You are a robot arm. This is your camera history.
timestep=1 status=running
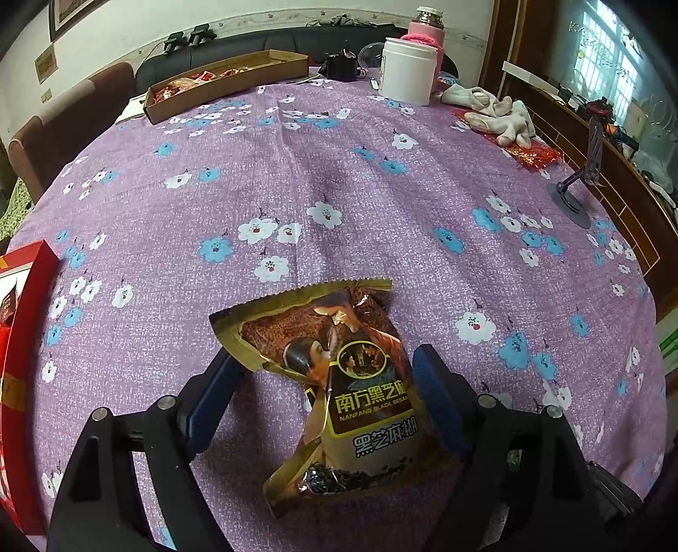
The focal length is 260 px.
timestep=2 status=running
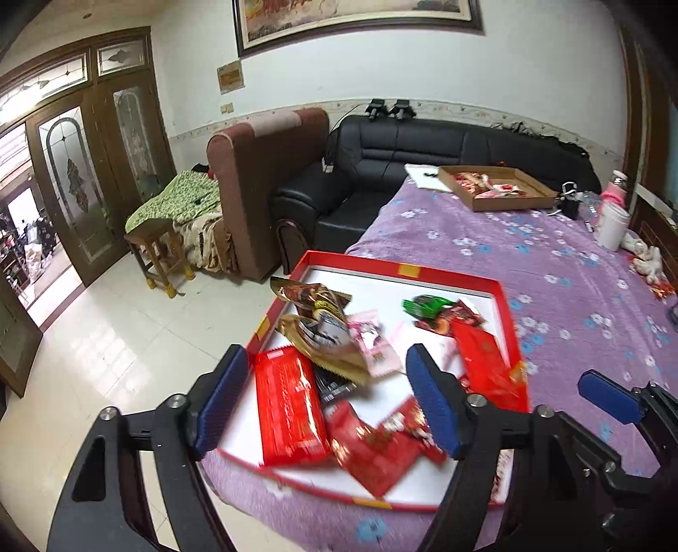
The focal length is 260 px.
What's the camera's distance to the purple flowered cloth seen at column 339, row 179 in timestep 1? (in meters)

Close to 0.194 metres.

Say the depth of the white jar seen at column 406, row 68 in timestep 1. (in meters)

I'd say 0.274 metres.

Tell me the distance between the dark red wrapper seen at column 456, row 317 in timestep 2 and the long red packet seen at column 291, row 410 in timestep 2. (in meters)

They're about 0.194 metres apart.

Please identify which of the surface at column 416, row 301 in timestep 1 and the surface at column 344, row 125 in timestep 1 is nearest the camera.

The surface at column 416, row 301 in timestep 1 is closer.

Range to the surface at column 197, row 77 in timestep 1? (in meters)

Estimated at 0.374 metres.

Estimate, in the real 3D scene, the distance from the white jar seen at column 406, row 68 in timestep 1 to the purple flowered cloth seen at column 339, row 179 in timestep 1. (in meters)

Roughly 0.260 metres in a straight line.

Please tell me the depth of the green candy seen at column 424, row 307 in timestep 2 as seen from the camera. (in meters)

I'd estimate 0.263 metres.

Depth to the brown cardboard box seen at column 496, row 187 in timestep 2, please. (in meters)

Its depth is about 0.551 metres.

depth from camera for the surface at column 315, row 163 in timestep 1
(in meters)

Its depth is about 0.204 metres.

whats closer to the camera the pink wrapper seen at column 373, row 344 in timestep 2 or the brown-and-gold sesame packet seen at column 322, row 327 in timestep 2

It looks like the brown-and-gold sesame packet is nearer.

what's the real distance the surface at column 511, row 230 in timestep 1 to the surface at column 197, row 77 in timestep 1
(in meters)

Close to 0.598 metres.

